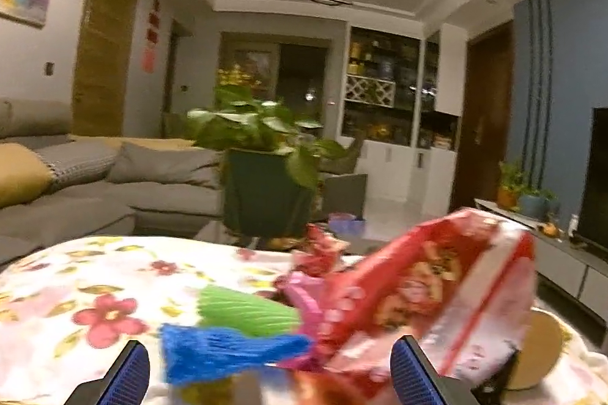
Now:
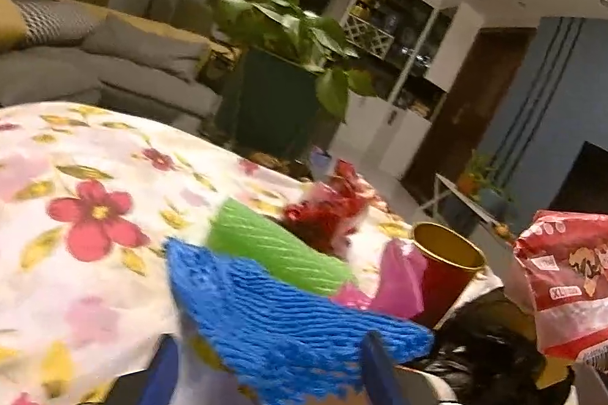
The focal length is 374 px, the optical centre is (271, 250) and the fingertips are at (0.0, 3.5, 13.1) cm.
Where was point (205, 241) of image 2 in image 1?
[196, 321]
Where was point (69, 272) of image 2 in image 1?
[89, 356]
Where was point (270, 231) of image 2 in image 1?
[244, 301]
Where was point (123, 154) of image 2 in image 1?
[131, 270]
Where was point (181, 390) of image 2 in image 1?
out of view
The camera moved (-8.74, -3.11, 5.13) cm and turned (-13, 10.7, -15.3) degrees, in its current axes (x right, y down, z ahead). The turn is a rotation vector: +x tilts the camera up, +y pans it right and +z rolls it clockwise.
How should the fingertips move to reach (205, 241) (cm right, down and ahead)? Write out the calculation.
In image 1: (196, 321)
Lens distortion: small
With the camera's turn undone = (196, 321) rotated by (13, -10.7, 15.3) degrees = (116, 205)
Disparity in x = 116 - 205 = -89 px
Pixels from centre = 116 - 271 = -155 px
Depth = (focal length · move right - pixels from centre · move ahead) / disparity = (374 · (-8.74) - (-155) · 5.13) / (-89) = (-3268.76 - (-795.15)) / (-89) = -2473.61 / (-89) = 27.8 cm
Right of the camera = (x - centre x) · depth / focal length = (205 - 271) · 27.8 / 374 = -4.9 cm
Down from the camera = (y - centre y) · depth / focal length = (241 - 250) · 27.8 / 374 = -0.7 cm
From the fingertips = (right, down, depth) - fingertips = (-4.9, -0.7, 27.8) - (0.0, 3.5, 13.1) = (-4.9, -4.2, 14.7) cm
Between the fingers? no
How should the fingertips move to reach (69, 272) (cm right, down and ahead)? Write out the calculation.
In image 1: (89, 356)
Lens distortion: too large to triangulate
Depth ≈ 17.8 cm
Right of the camera ≈ -10.7 cm
Down from the camera ≈ 1.2 cm
From the fingertips = (right, down, depth) - fingertips = (-10.7, 1.2, 17.8) - (0.0, 3.5, 13.1) = (-10.7, -2.3, 4.7) cm
Between the fingers? no
